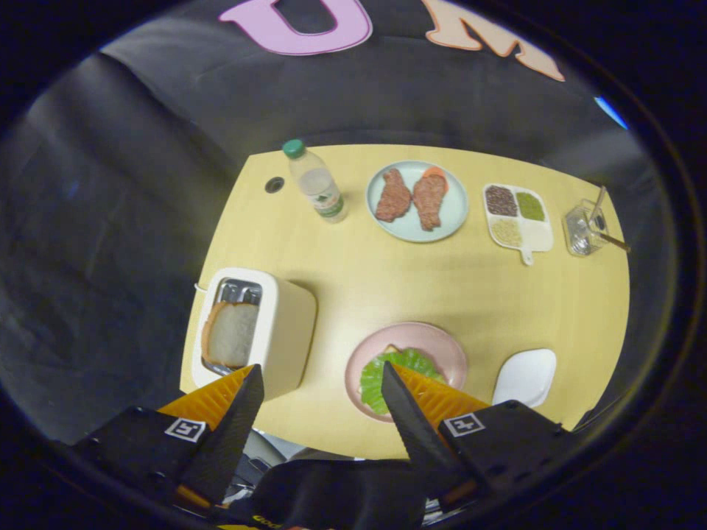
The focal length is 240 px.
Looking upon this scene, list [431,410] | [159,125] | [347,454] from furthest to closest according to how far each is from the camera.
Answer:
[159,125]
[347,454]
[431,410]

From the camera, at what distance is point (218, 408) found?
0.08 m

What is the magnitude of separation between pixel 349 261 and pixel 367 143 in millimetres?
440

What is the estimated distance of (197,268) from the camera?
72.7 centimetres

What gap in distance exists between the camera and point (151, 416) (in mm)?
49

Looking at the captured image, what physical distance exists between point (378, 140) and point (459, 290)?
519mm

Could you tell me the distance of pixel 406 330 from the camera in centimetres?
39.0

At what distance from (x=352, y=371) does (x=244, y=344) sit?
20.0 centimetres

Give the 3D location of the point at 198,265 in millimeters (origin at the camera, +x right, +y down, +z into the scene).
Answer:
(-543, -4, 728)

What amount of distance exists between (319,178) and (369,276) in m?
0.22

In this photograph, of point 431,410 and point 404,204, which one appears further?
point 404,204

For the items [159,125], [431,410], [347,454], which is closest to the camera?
[431,410]

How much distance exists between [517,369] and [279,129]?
2.923 feet

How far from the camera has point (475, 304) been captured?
40.0 cm

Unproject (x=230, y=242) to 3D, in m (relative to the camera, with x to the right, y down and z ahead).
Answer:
(-0.305, -0.068, 0.549)

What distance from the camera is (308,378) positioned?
0.40m

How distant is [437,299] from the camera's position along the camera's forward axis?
41.5cm

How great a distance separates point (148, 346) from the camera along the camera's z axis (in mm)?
547

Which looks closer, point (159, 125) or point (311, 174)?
point (311, 174)

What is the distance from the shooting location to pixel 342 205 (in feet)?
1.53

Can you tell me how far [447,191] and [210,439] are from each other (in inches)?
21.50

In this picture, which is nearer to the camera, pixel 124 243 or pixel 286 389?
pixel 286 389

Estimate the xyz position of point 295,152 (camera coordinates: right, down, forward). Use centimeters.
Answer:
(-7.5, -18.2, 29.5)
